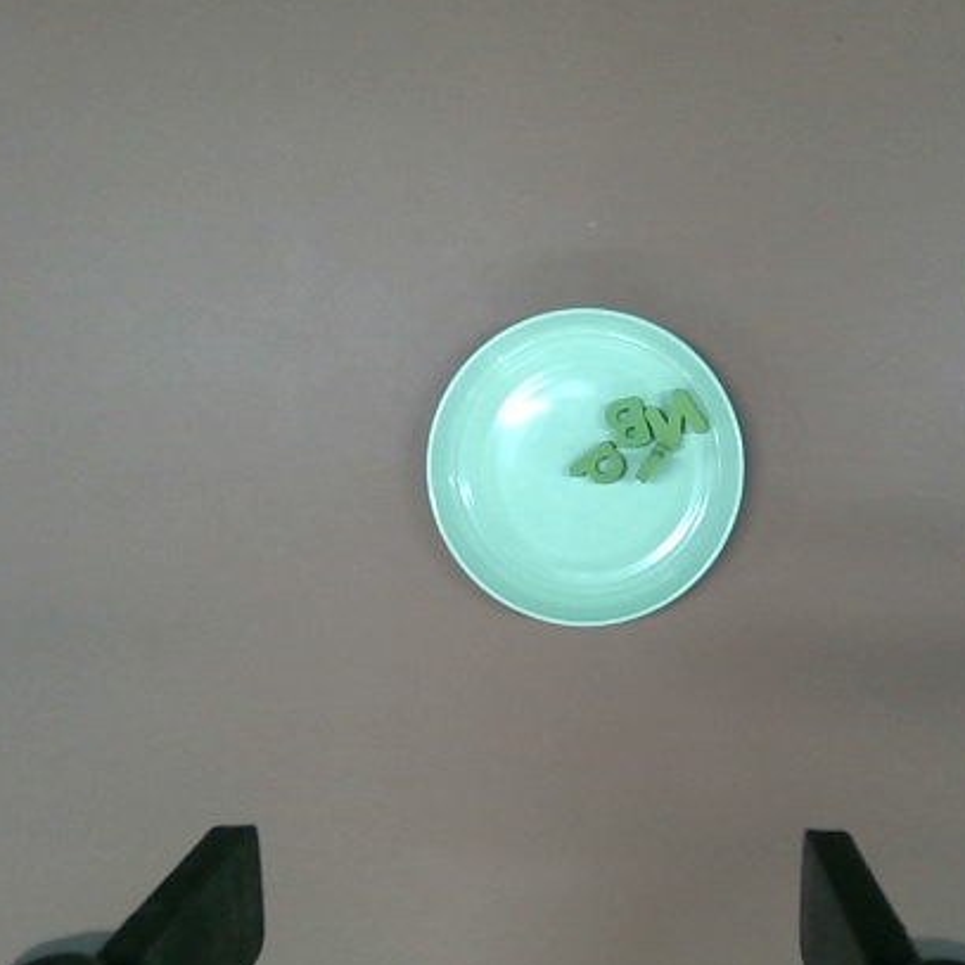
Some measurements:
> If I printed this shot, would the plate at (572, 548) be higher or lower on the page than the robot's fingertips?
higher
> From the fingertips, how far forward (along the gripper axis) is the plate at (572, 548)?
0.443 meters
